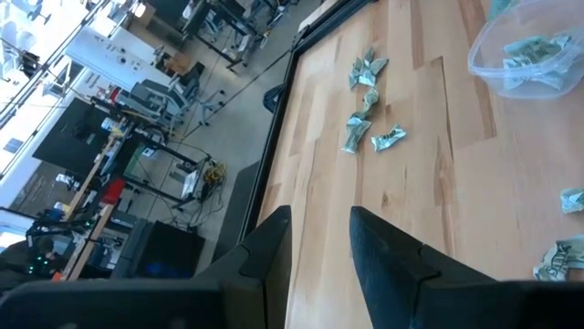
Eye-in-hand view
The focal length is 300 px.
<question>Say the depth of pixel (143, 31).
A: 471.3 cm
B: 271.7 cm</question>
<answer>A</answer>
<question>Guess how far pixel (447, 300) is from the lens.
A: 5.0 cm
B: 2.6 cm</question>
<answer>A</answer>
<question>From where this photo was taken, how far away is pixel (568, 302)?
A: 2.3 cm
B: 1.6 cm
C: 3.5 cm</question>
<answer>C</answer>
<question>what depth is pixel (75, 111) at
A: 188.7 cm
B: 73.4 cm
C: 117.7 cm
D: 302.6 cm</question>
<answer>D</answer>
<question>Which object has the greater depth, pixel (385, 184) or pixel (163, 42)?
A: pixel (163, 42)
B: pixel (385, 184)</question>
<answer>A</answer>
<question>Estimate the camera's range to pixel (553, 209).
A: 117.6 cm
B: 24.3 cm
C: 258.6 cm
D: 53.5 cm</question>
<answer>B</answer>
